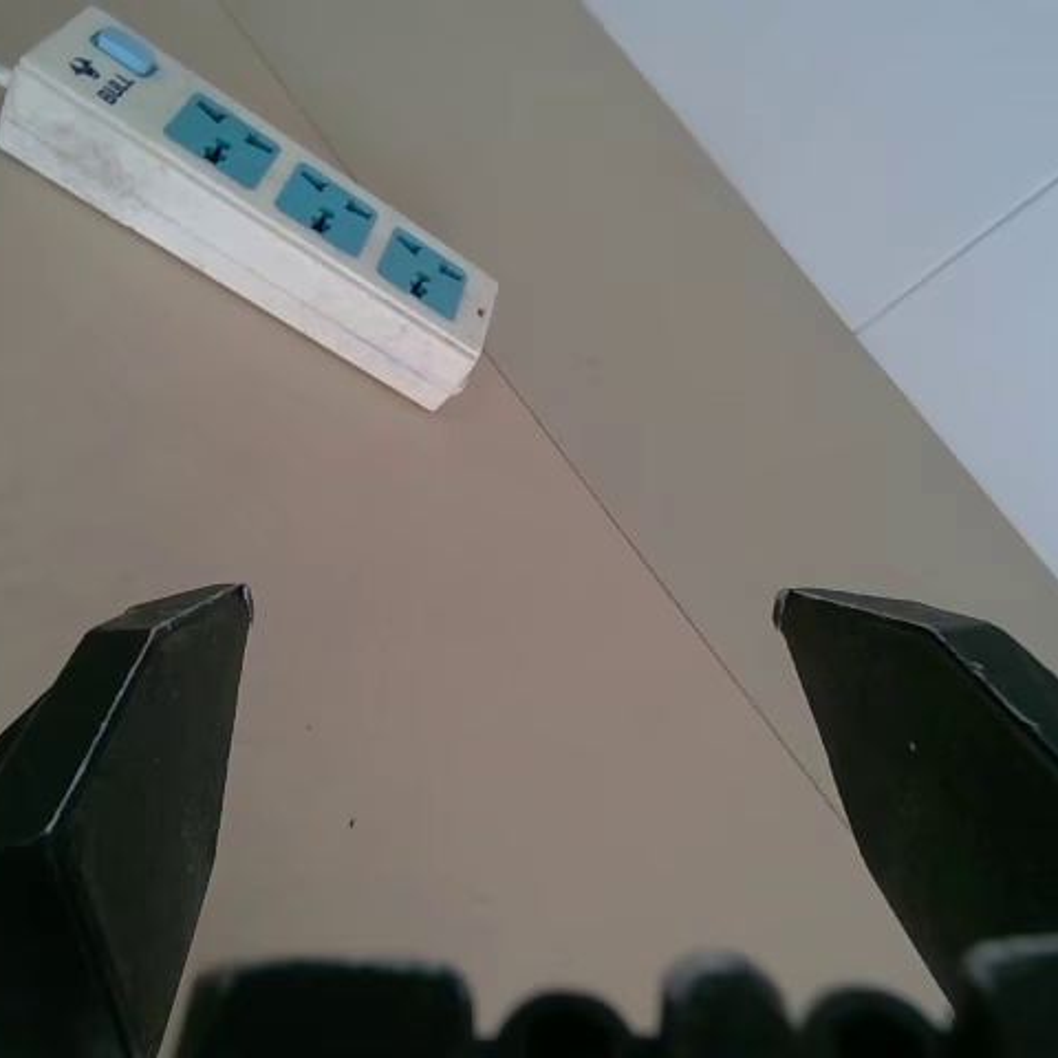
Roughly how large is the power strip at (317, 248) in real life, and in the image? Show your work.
True size ≈ 17.7 cm
Edge pixels: (21, 60), (479, 351)
Size in the image = √((479 − 21)² + (351 − 60)²) = 543 px
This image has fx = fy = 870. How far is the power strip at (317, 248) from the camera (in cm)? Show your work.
Depth = focal length × true size / size in the image = 870 × 17.7 / 543 = 28.4 cm
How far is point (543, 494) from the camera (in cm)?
39.0
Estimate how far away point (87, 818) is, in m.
0.061
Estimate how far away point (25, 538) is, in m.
0.240
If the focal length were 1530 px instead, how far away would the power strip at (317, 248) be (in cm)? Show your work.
Depth = focal length × true size / size in the image = 1530 × 17.7 / 543 = 49.9 cm
